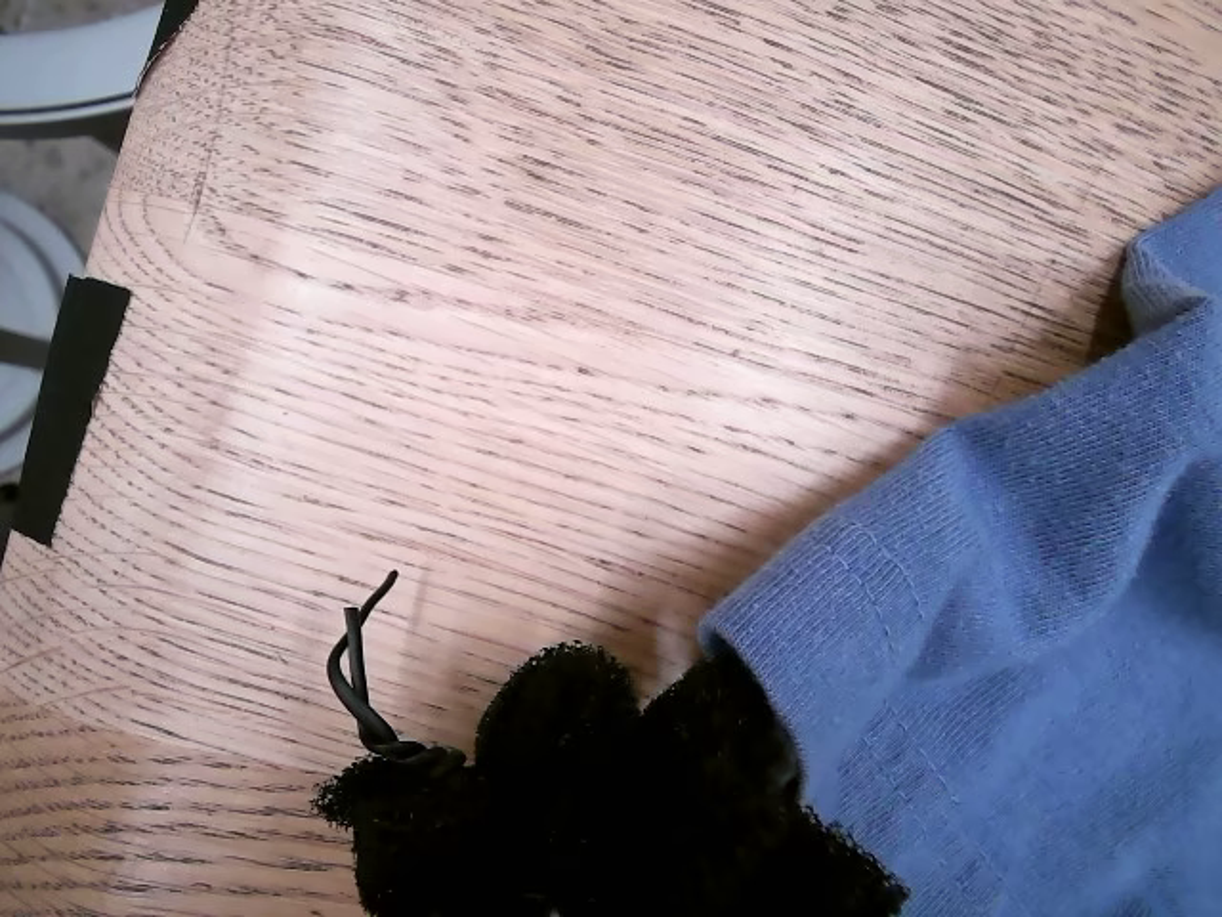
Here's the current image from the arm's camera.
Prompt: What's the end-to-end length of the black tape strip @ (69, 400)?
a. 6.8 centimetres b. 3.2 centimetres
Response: b

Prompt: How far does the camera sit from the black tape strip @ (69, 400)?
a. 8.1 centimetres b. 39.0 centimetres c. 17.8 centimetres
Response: a

